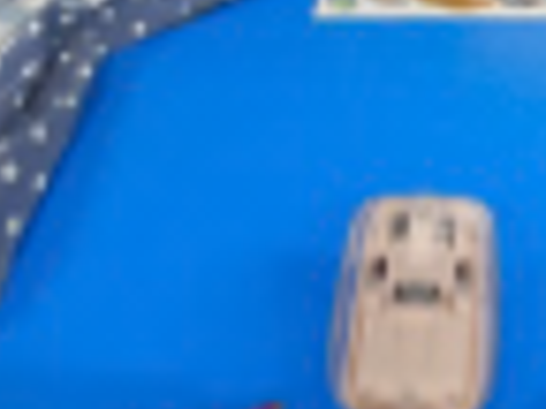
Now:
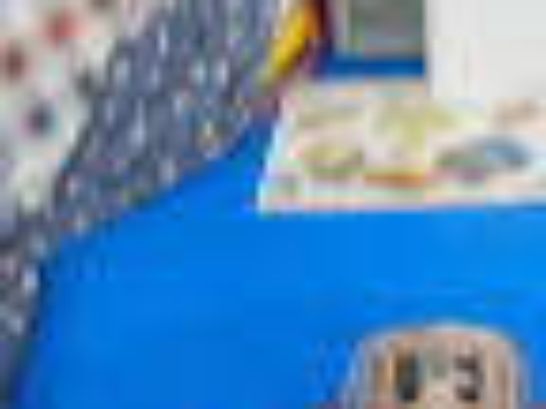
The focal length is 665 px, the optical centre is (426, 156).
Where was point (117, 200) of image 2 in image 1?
[178, 7]
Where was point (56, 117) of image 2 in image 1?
out of view
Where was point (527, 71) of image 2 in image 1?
out of view
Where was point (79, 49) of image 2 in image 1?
out of view
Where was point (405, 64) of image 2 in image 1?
out of view
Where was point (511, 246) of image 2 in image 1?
out of view
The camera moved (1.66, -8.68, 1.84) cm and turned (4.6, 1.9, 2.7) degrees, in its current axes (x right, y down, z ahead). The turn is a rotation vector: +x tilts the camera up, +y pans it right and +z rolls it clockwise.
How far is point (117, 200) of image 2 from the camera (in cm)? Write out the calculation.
In image 1: (178, 7)
Lens distortion: too large to triangulate
Depth by eye ≈ 40.5 cm
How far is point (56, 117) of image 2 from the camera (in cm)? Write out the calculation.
In image 1: out of view, so can't triangulate
Depth by eye ≈ 36.1 cm
